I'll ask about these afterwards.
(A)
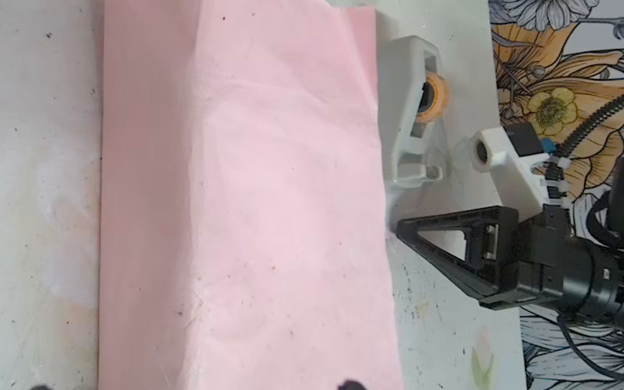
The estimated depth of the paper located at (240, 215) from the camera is 7.5 inches.
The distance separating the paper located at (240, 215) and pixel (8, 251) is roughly 4.1 inches.
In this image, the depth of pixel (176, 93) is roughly 6.9 inches.
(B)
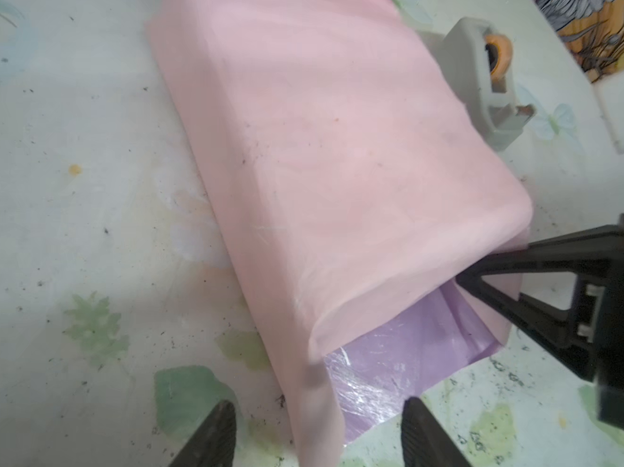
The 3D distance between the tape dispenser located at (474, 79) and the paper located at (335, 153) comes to 9.3 inches.
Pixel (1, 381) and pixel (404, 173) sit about 7.6 inches from each other.
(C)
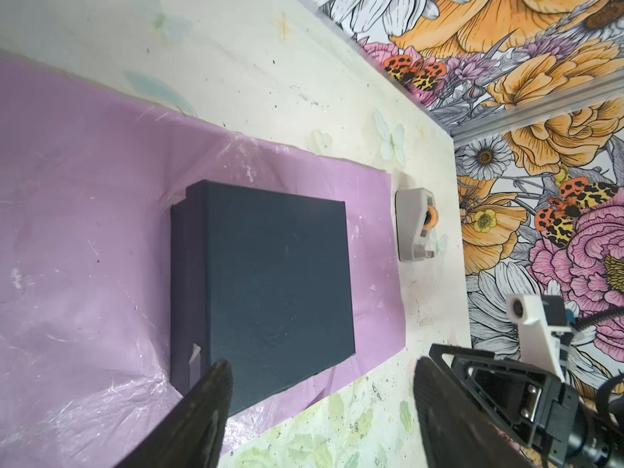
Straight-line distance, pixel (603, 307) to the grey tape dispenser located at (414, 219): 19.2 inches.
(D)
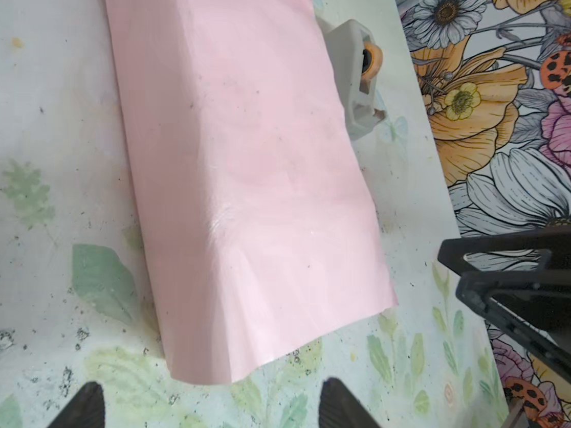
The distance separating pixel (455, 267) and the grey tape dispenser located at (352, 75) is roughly 8.9 inches.
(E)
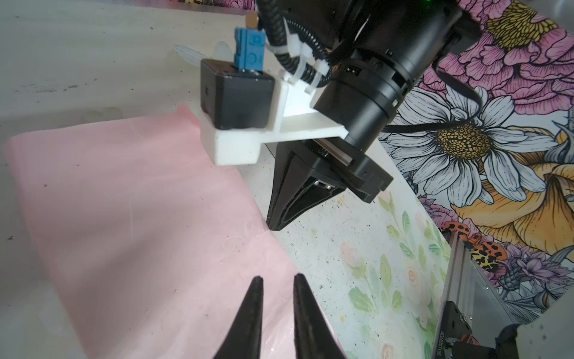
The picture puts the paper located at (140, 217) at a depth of 5.7 inches.
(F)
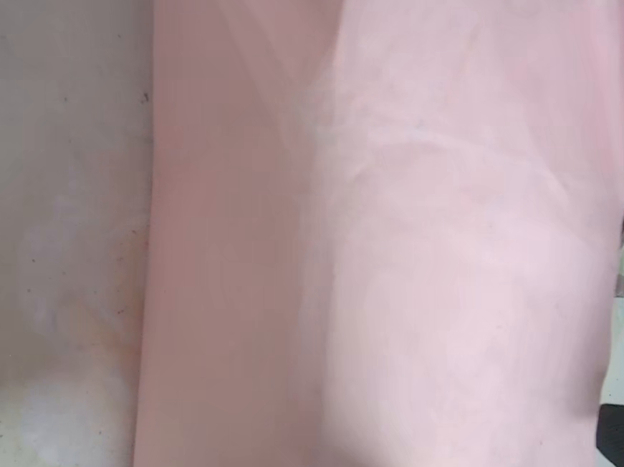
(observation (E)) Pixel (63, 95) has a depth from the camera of 8.6 inches.
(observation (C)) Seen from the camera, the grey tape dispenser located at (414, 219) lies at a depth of 17.1 inches.
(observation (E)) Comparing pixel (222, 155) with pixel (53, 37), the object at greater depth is pixel (53, 37).
